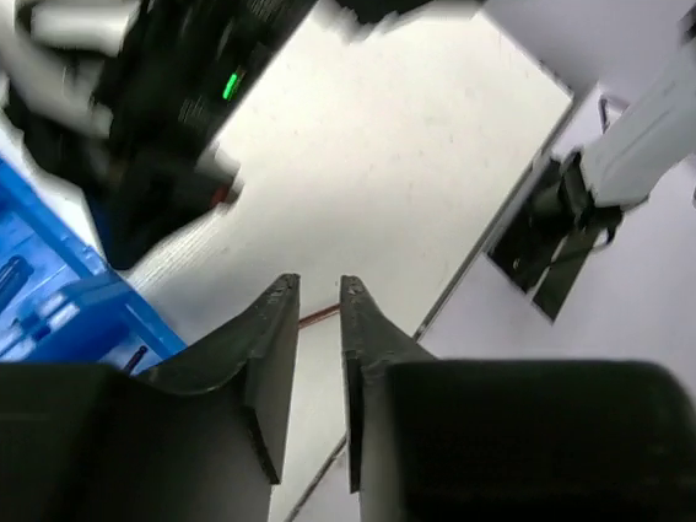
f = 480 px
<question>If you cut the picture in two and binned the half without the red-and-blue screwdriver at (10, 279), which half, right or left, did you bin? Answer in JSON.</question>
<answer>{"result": "right"}</answer>
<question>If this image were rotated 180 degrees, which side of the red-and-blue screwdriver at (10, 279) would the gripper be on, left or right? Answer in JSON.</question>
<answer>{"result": "left"}</answer>
